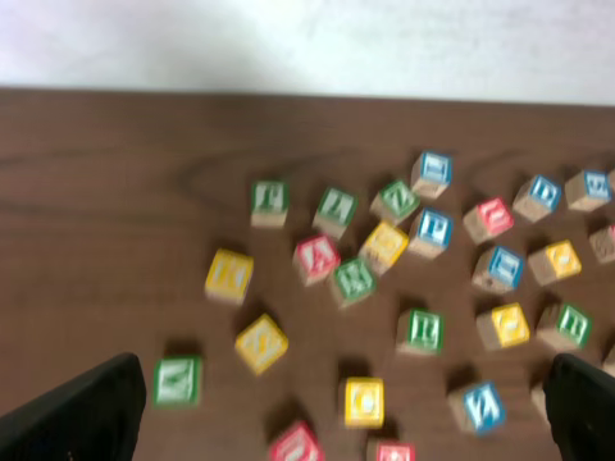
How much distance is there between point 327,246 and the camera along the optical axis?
0.355 meters

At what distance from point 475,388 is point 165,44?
0.394m

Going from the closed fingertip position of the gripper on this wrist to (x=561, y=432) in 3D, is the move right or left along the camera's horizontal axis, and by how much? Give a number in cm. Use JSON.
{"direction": "right", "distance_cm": 5.0}

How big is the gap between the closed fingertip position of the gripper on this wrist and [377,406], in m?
0.245

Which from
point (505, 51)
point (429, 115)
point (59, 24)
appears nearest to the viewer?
point (59, 24)

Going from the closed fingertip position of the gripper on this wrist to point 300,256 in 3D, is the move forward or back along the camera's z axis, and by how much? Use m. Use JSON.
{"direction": "forward", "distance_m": 0.257}

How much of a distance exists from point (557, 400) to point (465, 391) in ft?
0.867

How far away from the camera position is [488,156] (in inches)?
17.54

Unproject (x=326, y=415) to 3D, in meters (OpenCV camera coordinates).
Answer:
(0.016, 0.150, 0.335)

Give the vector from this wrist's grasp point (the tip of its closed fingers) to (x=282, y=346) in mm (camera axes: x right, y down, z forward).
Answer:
(-25, 55, 227)

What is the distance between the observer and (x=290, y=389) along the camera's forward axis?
0.340 m

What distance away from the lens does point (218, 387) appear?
13.18 inches

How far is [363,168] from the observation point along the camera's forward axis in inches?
16.60

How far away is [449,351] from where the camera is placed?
364mm

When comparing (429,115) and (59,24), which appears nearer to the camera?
(59,24)

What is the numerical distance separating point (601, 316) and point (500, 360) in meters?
0.126

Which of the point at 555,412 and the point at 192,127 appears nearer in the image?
the point at 555,412

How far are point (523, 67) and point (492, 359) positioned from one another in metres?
0.300

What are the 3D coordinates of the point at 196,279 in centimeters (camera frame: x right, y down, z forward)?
(-9.3, 4.2, 36.3)

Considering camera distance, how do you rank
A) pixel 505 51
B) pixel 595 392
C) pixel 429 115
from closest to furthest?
1. pixel 595 392
2. pixel 505 51
3. pixel 429 115

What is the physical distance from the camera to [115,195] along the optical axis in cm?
38.3

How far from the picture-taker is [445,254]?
39.8 centimetres

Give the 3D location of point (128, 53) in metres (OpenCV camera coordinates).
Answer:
(-0.158, -0.158, 0.382)

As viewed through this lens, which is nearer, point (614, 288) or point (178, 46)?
point (178, 46)

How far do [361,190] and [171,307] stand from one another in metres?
0.205

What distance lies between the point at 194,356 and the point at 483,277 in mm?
262

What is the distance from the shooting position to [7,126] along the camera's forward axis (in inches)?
15.57
